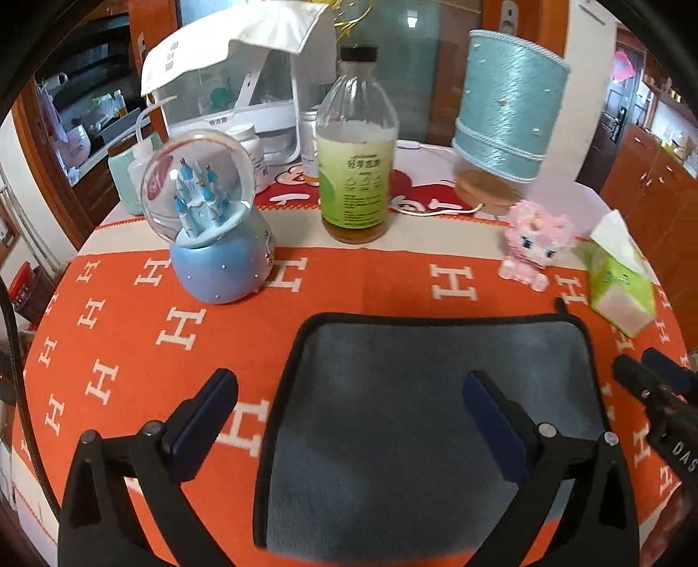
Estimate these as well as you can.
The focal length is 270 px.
Query: Depth of the orange H-patterned cloth at x=131, y=332 from the viewer in cm?
Result: Looks like 21.6 cm.
Query: How far do you reckon the blue lamp at x=506, y=105 is from the grey towel at x=410, y=419 in cm?
Result: I'd say 32.8 cm.
Query: The white appliance at x=231, y=87 further away than the blue lamp at x=506, y=105?
Result: yes
